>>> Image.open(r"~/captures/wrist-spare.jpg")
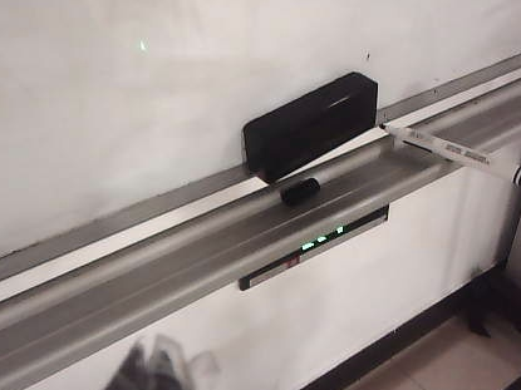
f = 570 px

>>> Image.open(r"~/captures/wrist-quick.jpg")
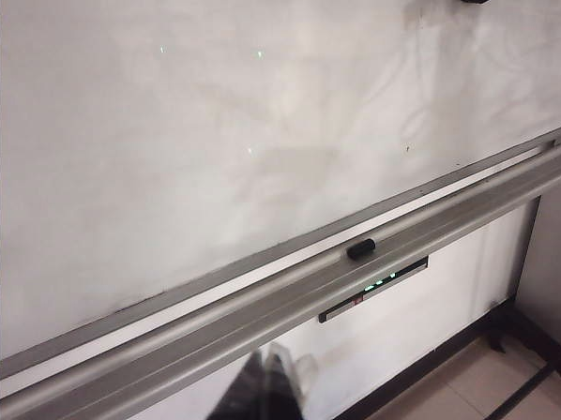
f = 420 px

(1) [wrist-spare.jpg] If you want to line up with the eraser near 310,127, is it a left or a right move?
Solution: right
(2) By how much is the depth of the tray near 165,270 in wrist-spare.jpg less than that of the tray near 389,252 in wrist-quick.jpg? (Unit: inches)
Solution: 3.0
